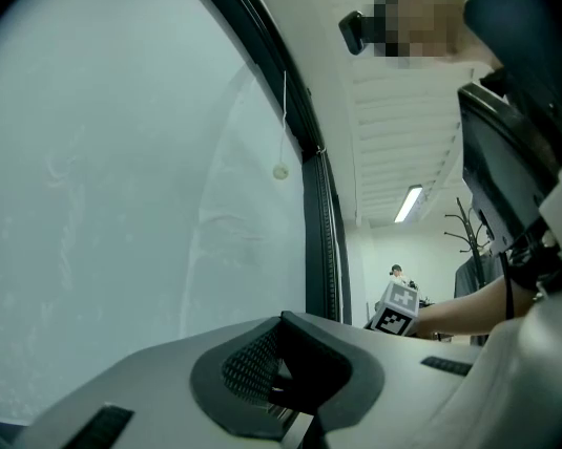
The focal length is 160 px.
**Question:** depth from camera for pixel column 415, row 272
Give it in cm.
**Answer:** 217.8

**Question:** For this image, determine the depth of pixel column 348, row 162. Give it in cm.
**Answer:** 160.0

**Question:** For this image, is the camera closer to pixel column 193, row 124 or not, when compared with pixel column 324, row 353?
**Answer:** No

**Question:** Compute the depth of pixel column 171, row 210 in camera coordinates. Give it in cm.
**Answer:** 12.5

**Question:** Quick one: depth of pixel column 379, row 208, in cm?
**Answer:** 237.6

**Question:** Depth of pixel column 277, row 93 from the viewer, in cm?
**Answer:** 44.8

